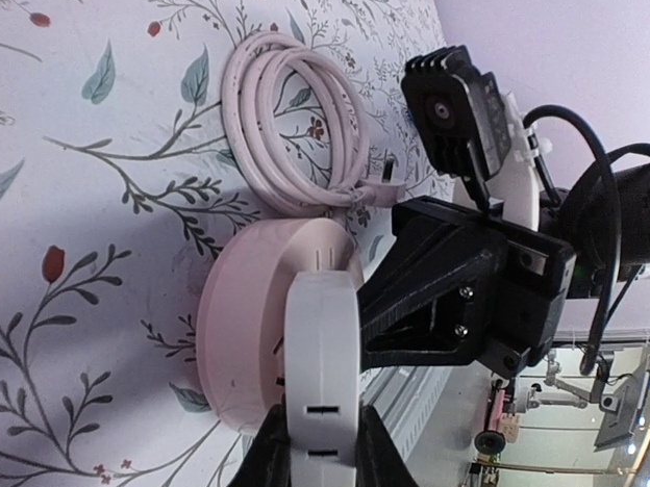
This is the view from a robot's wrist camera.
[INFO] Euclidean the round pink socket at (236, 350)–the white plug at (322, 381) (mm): 47
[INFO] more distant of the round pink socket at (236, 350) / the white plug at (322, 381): round pink socket
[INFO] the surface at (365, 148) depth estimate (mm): 233
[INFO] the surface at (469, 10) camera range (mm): 573
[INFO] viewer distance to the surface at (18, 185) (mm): 78
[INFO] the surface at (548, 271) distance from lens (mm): 134
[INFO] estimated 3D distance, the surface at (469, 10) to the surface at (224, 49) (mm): 663
